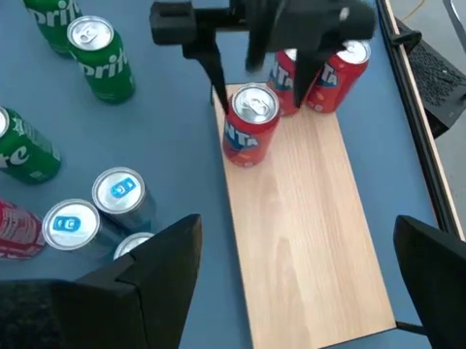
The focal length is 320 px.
Side to side, the width of the orange can @ (250, 127) is about 5.8 cm.
The orange can @ (250, 127) lies at roughly 35.9 cm from the camera.
